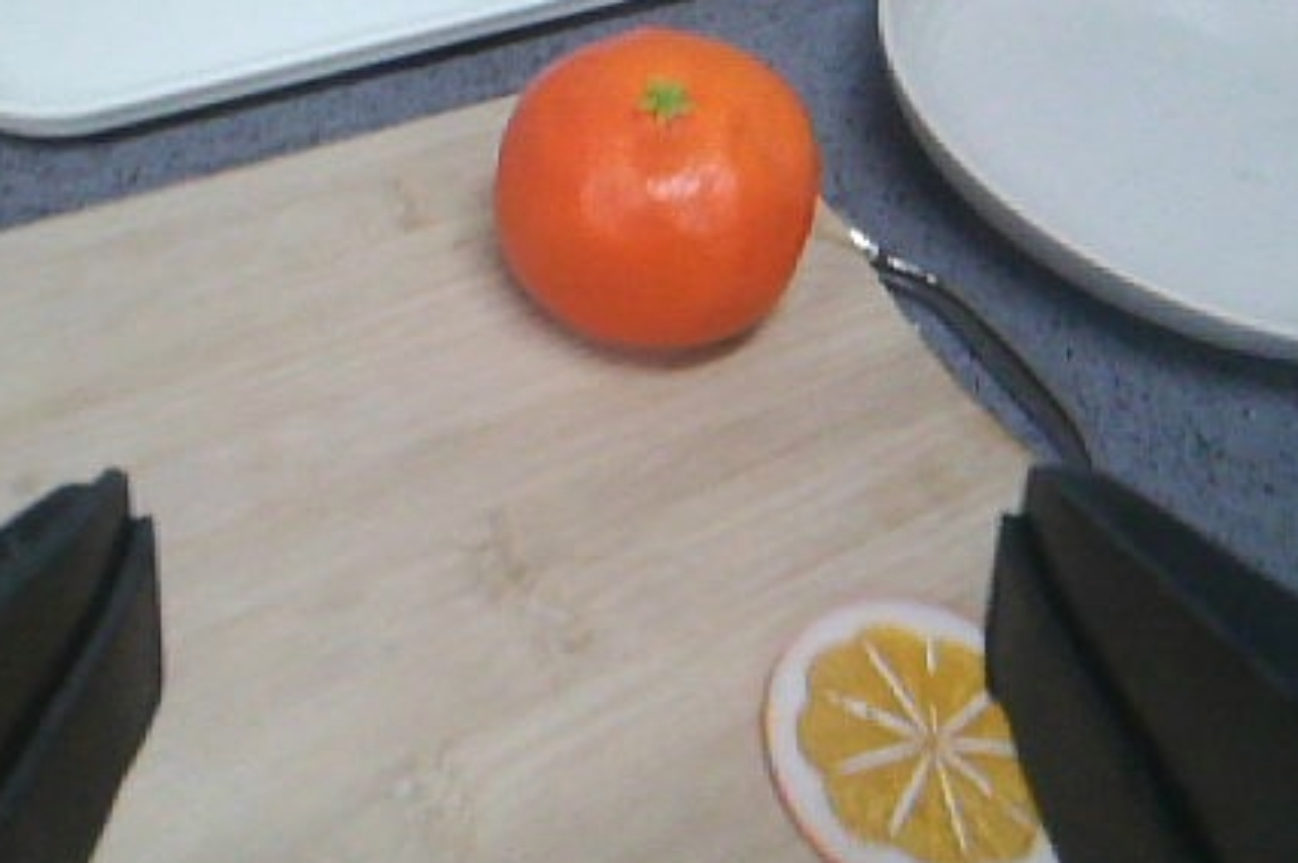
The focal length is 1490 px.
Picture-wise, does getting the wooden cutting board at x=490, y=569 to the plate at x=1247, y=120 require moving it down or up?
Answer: up
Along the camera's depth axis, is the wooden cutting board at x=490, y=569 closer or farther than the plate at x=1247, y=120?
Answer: closer
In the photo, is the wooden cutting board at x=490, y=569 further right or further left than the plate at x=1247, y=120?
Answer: left
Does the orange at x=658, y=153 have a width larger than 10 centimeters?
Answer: nope
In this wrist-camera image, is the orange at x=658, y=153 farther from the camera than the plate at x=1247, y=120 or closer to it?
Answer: closer
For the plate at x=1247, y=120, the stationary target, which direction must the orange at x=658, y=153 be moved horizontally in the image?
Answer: right
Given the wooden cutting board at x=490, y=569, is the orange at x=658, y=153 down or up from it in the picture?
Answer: up
